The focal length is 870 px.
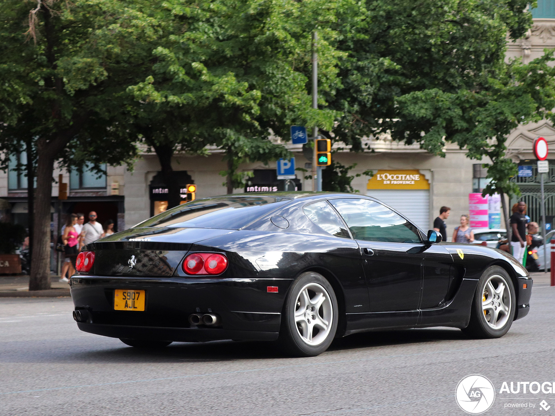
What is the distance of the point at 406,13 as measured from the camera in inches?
859

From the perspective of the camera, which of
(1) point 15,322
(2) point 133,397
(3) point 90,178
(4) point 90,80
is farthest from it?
(3) point 90,178

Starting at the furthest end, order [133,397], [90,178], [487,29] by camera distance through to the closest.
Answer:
[90,178]
[487,29]
[133,397]

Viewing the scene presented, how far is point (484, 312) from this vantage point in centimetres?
810

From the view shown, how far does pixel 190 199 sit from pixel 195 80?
24.2 feet

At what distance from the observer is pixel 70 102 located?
17.6 metres

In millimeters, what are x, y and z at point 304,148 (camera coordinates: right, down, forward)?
(700, -1526, 22289)

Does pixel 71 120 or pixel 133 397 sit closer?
pixel 133 397

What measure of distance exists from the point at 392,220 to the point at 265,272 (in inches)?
68.8

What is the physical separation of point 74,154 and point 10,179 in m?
16.0

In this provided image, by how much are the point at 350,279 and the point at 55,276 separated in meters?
21.2

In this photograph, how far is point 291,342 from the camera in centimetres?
653

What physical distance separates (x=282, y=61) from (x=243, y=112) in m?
1.43

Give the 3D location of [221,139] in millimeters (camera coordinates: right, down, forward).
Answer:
(-1115, -1382, 17472)

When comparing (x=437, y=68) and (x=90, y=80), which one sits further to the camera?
(x=437, y=68)

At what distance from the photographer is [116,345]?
780 centimetres

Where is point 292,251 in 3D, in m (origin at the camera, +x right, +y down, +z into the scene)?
(0.12, 0.33, 6.58)

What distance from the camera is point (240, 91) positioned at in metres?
16.8

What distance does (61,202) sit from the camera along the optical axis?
111 ft

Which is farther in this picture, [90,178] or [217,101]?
[90,178]

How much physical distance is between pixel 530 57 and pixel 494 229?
7566mm

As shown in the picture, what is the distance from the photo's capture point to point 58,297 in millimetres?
17835

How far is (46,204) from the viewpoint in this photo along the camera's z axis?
1925 centimetres
